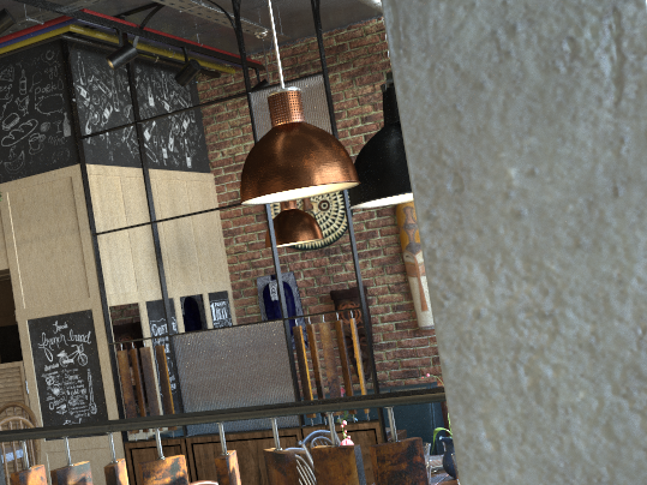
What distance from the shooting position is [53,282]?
634cm

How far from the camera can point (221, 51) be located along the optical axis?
715 centimetres

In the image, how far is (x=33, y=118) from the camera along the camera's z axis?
251 inches

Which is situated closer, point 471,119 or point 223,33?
point 471,119

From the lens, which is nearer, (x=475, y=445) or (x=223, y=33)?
(x=475, y=445)

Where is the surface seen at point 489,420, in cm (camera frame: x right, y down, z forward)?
(15, 17, 103)

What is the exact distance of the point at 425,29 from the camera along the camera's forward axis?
1.05 meters

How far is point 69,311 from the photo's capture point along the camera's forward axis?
6.30m

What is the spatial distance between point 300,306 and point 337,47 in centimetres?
183

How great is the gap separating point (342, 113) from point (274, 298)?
1382mm

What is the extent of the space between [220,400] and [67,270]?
1256mm

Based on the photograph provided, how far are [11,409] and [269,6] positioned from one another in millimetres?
4066

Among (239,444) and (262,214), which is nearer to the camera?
(239,444)

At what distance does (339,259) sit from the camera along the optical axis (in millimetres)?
7560

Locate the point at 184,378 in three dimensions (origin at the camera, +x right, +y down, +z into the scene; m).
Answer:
(-0.80, 0.79, 6.05)

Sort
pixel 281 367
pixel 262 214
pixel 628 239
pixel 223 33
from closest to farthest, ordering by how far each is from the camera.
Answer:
1. pixel 628 239
2. pixel 281 367
3. pixel 223 33
4. pixel 262 214

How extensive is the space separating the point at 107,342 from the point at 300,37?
2.71 m

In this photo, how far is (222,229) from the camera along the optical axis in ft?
25.9

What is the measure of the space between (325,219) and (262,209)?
0.51m

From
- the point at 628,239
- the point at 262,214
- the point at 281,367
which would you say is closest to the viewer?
the point at 628,239

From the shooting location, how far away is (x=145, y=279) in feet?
22.2

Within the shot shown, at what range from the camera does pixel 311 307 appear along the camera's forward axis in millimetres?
7641

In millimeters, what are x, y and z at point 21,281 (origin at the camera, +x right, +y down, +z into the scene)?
(-1882, 241, 6429)
